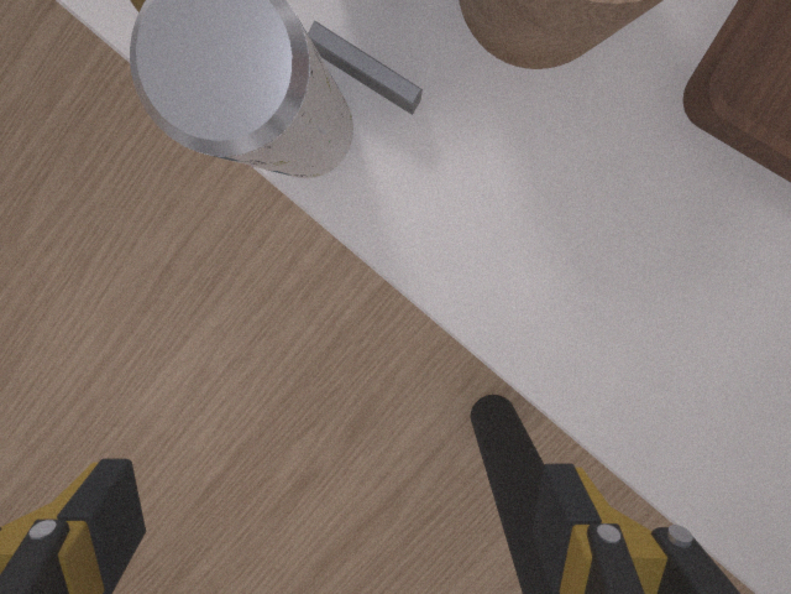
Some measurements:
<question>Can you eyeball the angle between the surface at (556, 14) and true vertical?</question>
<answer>Roughly 3 deg.</answer>
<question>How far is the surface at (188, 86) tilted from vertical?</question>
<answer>Roughly 90 deg.</answer>
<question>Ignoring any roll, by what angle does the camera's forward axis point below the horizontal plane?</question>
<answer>Roughly 80 deg.</answer>
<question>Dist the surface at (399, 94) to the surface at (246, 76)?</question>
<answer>Roughly 11.5cm.</answer>
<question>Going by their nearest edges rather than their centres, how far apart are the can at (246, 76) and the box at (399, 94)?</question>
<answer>Roughly 0.9cm.</answer>
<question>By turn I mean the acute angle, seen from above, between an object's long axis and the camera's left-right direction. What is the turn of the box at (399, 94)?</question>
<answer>Roughly 31 deg.</answer>
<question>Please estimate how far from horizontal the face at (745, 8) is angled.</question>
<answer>Roughly 89 deg.</answer>
